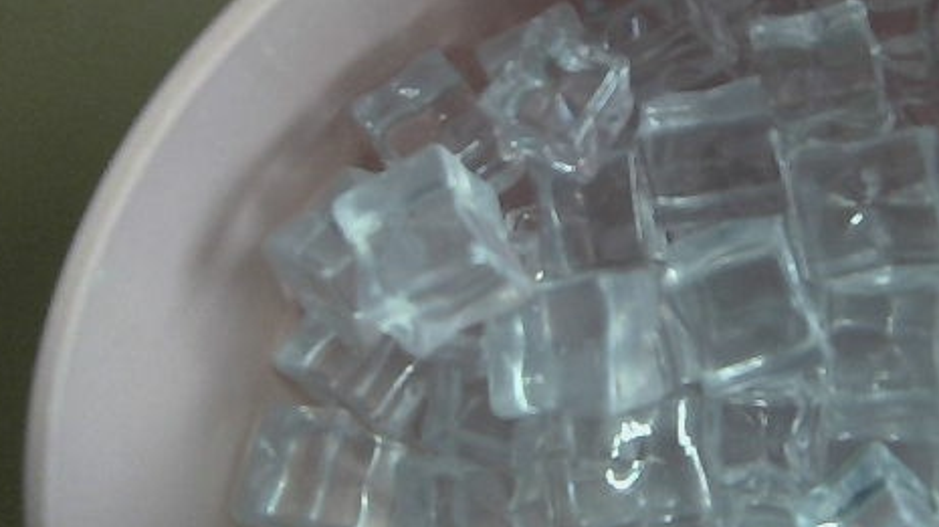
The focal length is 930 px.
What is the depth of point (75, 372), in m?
0.119
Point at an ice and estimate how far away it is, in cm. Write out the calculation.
Location: (423, 227)
Edge pixels: (385, 172), (462, 328)
Size in the image = sqrt((462 - 385)^2 + (328 - 172)^2) = 174 px
Physical size ≈ 2.8 cm
Distance = focal length * physical size / size in the image = 930 * 2.8 / 174 = 15.0 cm
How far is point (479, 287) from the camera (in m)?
0.145
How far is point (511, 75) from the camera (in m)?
0.151
